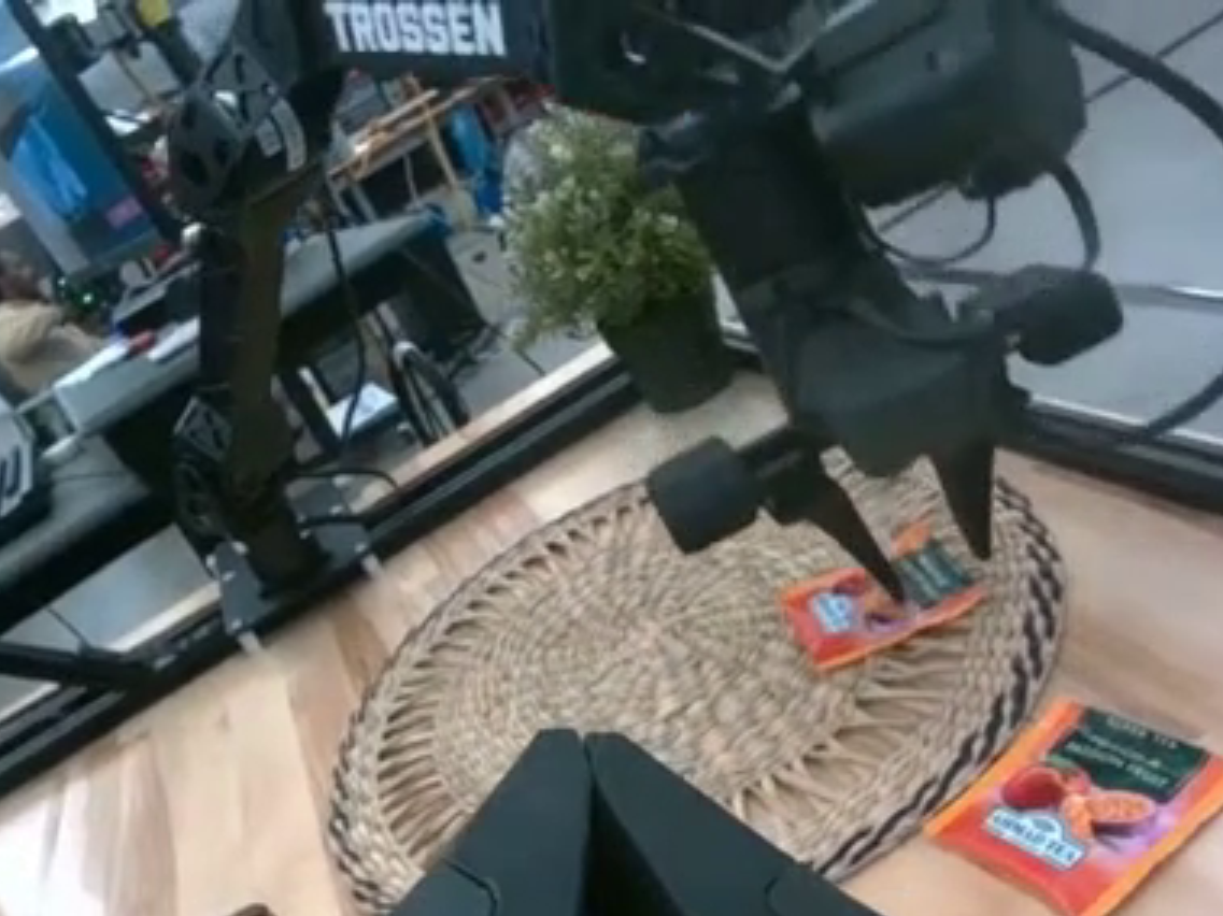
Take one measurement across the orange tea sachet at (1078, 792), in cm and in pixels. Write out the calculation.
Physical span ≈ 6.5 cm
Opposite edges: (1023, 733), (1151, 869)
Span in pixels = √((1151 - 1023)² + (869 - 733)²) = 187 px
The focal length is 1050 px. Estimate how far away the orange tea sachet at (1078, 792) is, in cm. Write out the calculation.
Distance = focal length · physical span / span in pixels = 1050 · 6.5 / 187 = 36.5 cm
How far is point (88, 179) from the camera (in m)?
1.158
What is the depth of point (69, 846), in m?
0.670
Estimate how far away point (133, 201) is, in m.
1.121
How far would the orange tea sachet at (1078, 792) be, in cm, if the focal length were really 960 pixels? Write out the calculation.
Distance = focal length · physical span / span in pixels = 960 · 6.5 / 187 = 33.4 cm
